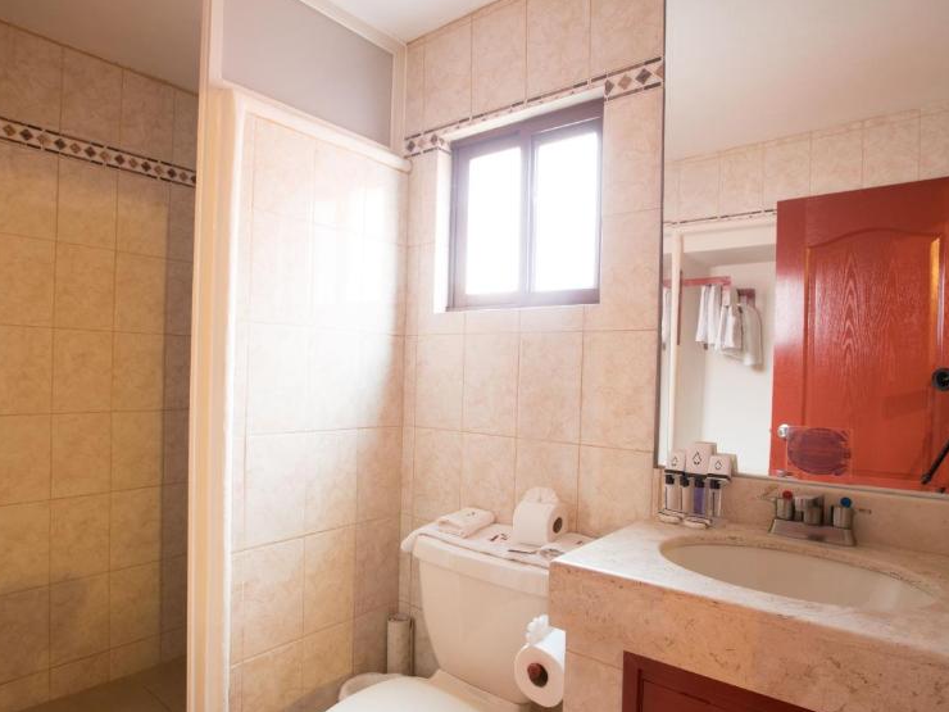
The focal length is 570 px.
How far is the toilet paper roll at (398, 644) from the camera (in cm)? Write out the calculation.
Opposite edges: (400, 613), (400, 674)
Actual size ≈ 19.6 cm
Size in pixels = 674 − 613 = 61 px
Distance from the camera = focal length × actual size ÷ size in pixels = 570 × 19.6 ÷ 61 = 183.1 cm
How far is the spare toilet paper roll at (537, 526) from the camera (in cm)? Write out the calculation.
Opposite edges: (511, 524), (564, 524)
Actual size ≈ 13.9 cm
Size in pixels = 564 − 511 = 53 px
Distance from the camera = focal length × actual size ÷ size in pixels = 570 × 13.9 ÷ 53 = 149.5 cm
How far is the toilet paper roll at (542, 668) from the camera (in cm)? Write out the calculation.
Opposite edges: (549, 628), (549, 708)
Actual size ≈ 16.4 cm
Size in pixels = 708 − 628 = 80 px
Distance from the camera = focal length × actual size ÷ size in pixels = 570 × 16.4 ÷ 80 = 116.8 cm
